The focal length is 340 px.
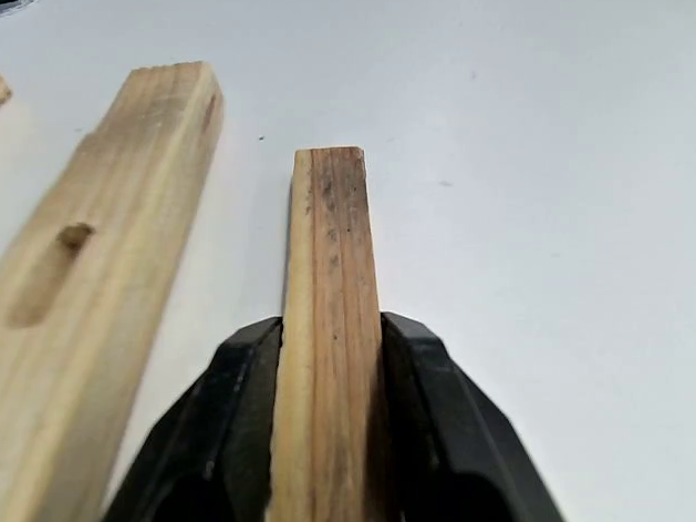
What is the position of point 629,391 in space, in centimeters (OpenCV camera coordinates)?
(7.4, 3.4, 8.6)

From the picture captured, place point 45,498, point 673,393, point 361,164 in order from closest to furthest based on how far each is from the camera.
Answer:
1. point 45,498
2. point 673,393
3. point 361,164

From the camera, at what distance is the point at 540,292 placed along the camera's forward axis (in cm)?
10.4

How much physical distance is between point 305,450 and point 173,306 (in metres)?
0.063

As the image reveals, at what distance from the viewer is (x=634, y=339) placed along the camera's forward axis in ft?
0.310

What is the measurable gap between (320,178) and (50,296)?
0.086 m

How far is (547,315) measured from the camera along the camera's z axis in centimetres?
10.0

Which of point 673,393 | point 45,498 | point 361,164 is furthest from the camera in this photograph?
point 361,164

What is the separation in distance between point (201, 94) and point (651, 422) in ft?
0.595

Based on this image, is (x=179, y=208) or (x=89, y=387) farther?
(x=179, y=208)

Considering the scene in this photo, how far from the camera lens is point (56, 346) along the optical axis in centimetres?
7.6

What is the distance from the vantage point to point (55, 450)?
0.064 meters

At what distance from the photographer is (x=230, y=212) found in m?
0.127

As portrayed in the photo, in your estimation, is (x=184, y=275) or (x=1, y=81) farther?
(x=1, y=81)

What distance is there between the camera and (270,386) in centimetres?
7.9

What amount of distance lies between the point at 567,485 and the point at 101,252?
0.430 feet

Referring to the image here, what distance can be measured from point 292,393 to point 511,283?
0.075 meters

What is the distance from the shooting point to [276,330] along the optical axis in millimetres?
89

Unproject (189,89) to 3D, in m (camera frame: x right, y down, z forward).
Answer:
(-0.063, -0.068, 0.138)

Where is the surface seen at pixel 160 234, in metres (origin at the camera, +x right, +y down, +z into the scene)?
(-0.058, -0.008, 0.104)

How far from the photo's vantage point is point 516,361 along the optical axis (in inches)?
3.63

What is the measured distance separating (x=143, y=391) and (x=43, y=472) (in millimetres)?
30

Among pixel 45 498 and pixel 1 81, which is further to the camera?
pixel 1 81
